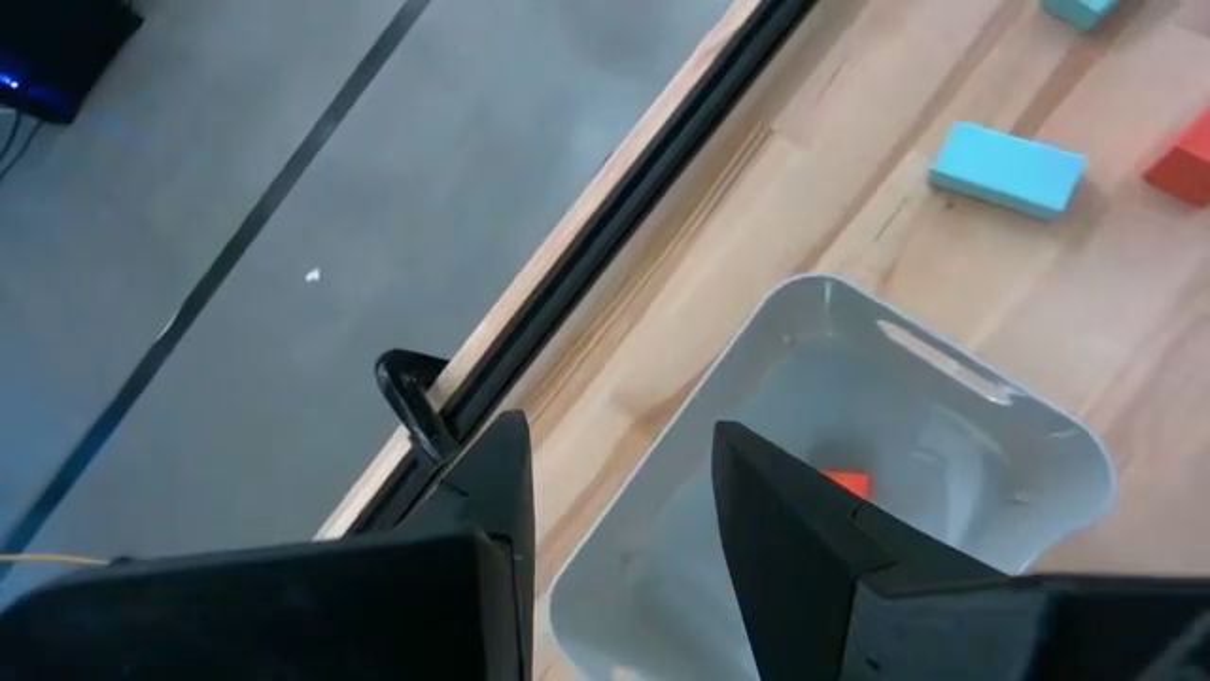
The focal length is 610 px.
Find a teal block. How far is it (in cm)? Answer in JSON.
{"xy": [993, 167], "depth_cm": 29.5}
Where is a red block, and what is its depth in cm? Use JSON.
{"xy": [1178, 173], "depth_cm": 27.1}
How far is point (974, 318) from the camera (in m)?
0.30
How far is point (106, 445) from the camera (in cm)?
180.8
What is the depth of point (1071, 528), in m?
0.22
